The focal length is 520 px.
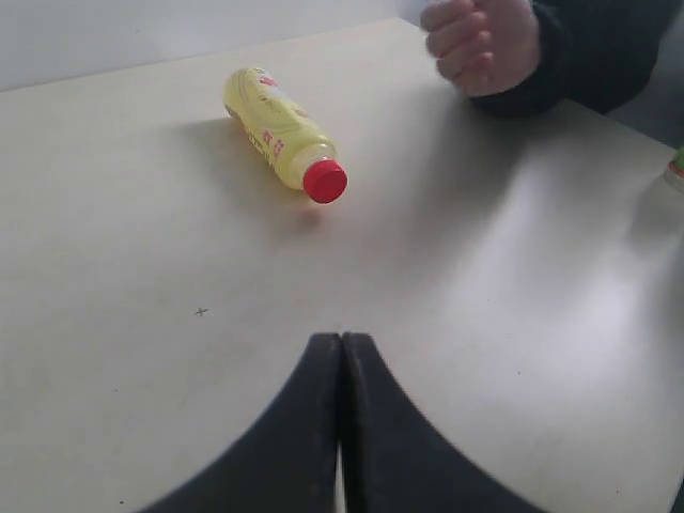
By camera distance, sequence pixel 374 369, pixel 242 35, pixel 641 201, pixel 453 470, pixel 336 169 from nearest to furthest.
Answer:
1. pixel 453 470
2. pixel 374 369
3. pixel 336 169
4. pixel 641 201
5. pixel 242 35

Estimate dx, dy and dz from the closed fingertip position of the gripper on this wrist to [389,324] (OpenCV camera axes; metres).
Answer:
(0.038, 0.041, 0.301)

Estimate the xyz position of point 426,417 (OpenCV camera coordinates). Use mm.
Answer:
(60, 127, 363)

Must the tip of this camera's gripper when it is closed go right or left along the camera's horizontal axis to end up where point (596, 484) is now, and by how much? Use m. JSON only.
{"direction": "right", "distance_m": 0.166}

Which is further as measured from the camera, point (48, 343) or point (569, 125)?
point (569, 125)

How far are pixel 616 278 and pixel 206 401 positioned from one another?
0.399 meters

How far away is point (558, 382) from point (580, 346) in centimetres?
4.9

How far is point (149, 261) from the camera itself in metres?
0.431

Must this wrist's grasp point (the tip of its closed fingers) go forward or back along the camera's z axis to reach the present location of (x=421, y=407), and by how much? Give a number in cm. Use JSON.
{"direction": "forward", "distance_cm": 24.8}

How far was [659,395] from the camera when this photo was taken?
0.412m

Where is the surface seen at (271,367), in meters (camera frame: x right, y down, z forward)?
(-0.048, 0.095, 0.372)

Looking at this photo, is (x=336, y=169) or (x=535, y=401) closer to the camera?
(x=535, y=401)

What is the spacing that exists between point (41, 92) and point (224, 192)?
27.0cm

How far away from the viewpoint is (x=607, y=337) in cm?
45.1

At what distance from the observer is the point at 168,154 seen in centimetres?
55.2

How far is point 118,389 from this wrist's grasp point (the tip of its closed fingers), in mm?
273

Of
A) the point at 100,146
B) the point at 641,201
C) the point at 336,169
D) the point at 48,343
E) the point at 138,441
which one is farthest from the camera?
the point at 641,201

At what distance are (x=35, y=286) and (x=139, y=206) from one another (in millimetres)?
117

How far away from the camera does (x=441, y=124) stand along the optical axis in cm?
71.0

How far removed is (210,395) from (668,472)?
1.034ft

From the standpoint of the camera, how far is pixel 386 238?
1.649 feet

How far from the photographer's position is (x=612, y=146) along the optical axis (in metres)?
0.741

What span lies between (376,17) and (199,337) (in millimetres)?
778

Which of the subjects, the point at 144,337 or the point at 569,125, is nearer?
the point at 144,337

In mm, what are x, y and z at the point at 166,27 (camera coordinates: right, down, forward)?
(-227, -269, 693)

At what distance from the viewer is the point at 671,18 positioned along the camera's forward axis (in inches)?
29.22

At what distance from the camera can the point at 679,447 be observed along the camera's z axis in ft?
1.244
